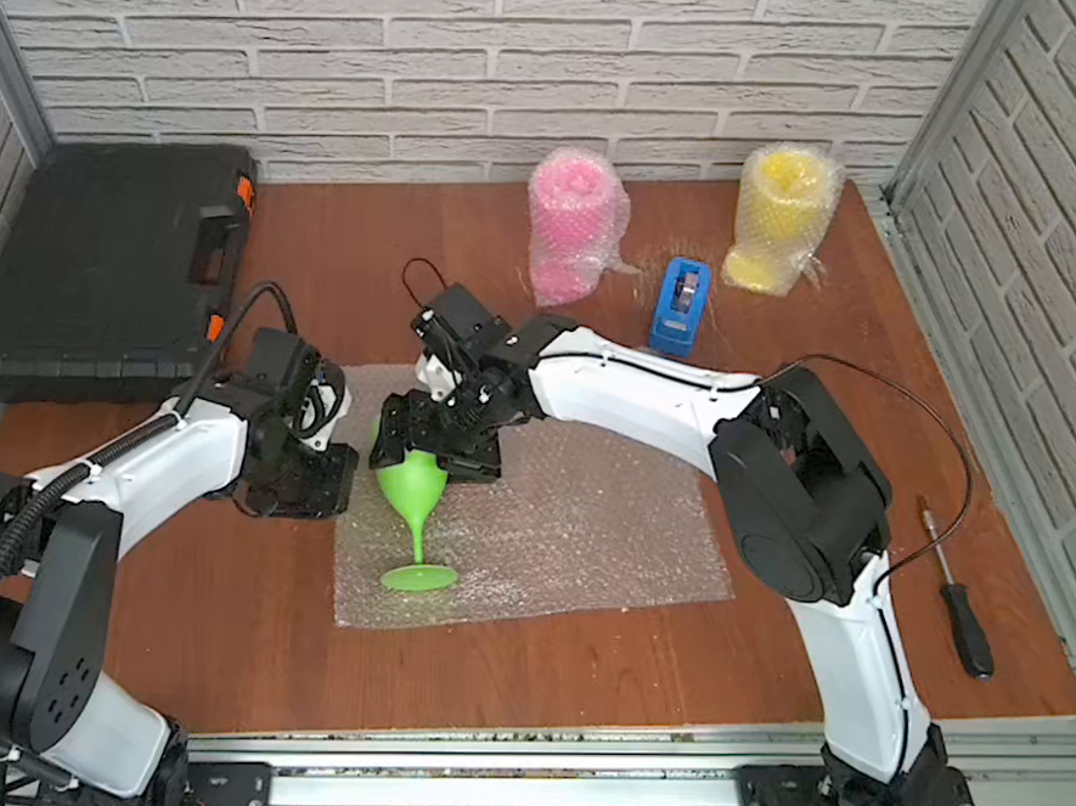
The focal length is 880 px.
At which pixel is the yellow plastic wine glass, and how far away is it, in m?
(779, 213), 0.992 m
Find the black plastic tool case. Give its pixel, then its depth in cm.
(107, 279), 103.0 cm
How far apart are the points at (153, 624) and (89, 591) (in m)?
0.438
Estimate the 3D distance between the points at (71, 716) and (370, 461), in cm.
45.4
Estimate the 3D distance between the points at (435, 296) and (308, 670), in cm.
37.9
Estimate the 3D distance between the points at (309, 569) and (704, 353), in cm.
52.0
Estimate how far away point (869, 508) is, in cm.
57.3
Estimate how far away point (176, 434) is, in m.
0.599
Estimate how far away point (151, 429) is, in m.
0.601
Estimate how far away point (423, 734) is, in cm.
82.0
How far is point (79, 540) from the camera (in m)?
0.459
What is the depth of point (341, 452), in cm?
82.5
